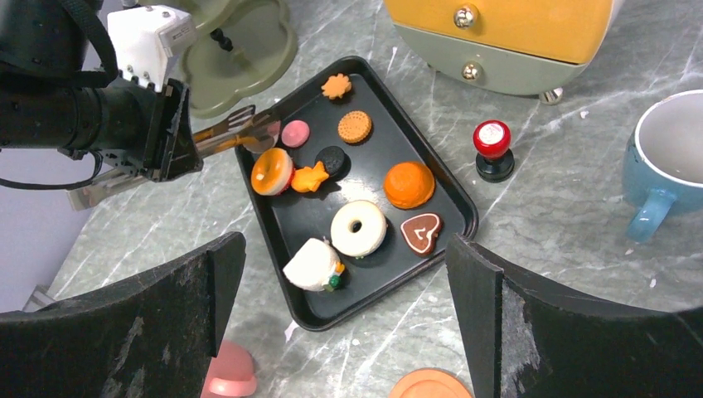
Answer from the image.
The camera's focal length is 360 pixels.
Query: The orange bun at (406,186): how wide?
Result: 60mm
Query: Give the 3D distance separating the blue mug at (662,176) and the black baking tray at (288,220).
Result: 399mm
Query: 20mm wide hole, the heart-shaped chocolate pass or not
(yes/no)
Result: No
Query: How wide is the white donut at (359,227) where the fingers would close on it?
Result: 67mm
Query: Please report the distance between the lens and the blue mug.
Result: 260mm
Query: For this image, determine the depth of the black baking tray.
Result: 496mm
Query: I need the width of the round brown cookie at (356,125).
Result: 48mm
